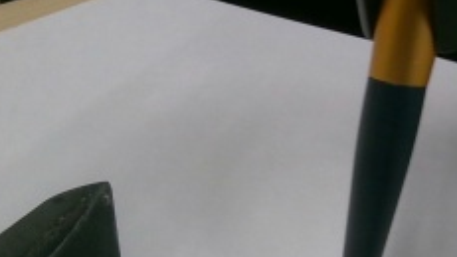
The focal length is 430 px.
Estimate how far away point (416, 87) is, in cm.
11.4
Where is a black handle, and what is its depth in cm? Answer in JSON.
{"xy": [374, 218], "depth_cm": 12.9}
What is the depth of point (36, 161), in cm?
27.0
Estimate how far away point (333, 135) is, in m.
0.337
